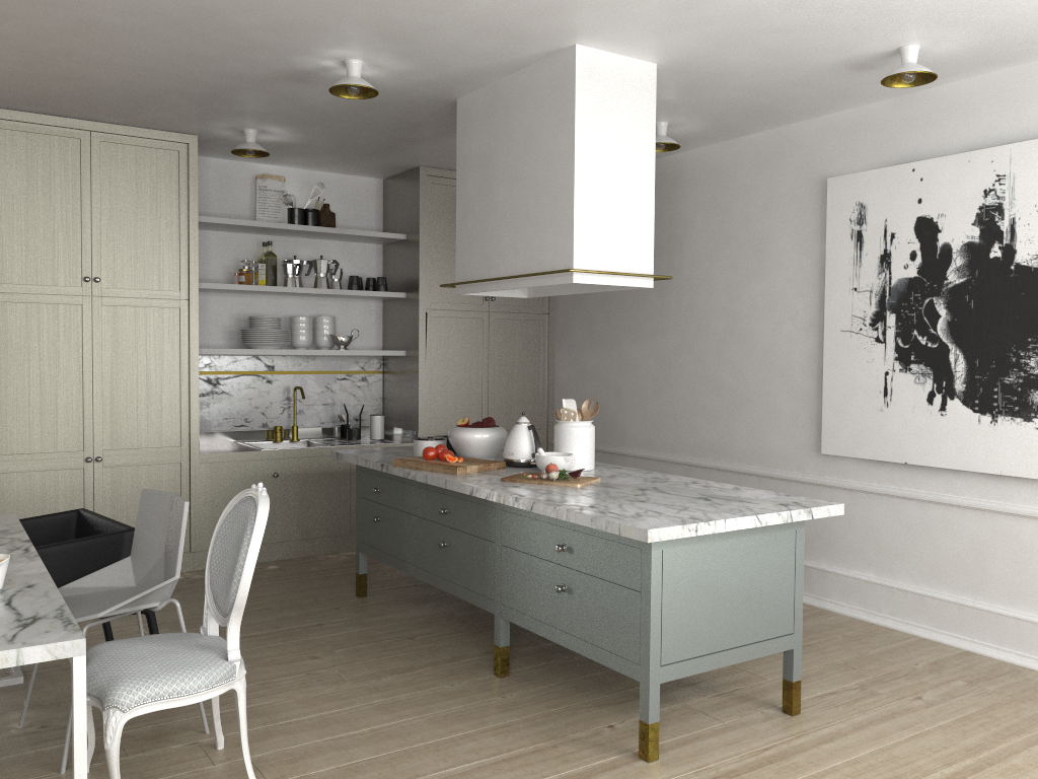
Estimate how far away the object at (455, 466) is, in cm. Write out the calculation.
Edge pixels: (392, 465), (505, 466)
Actual size: about 48.4 cm
Size in the image = sqrt((505 - 392)^2 + (466 - 465)^2) = 113 px
Focal length: about 900 px
Depth = focal length * actual size / size in the image = 900 * 48.4 / 113 = 385.5 cm
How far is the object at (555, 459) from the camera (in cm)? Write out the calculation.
Edge pixels: (535, 460), (574, 459)
Actual size: about 15.9 cm
Size in the image = sqrt((574 - 535)^2 + (460 - 459)^2) = 39 px
Depth = focal length * actual size / size in the image = 900 * 15.9 / 39 = 366.9 cm
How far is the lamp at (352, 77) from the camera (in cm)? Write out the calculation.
Edge pixels: (329, 91), (377, 91)
Actual size: about 19.4 cm
Size in the image = 377 - 329 = 48 px
Depth = focal length * actual size / size in the image = 900 * 19.4 / 48 = 363.8 cm
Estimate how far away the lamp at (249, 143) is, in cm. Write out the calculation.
Edge pixels: (231, 153), (269, 153)
Actual size: about 20.2 cm
Size in the image = 269 - 231 = 38 px
Depth = focal length * actual size / size in the image = 900 * 20.2 / 38 = 478.4 cm
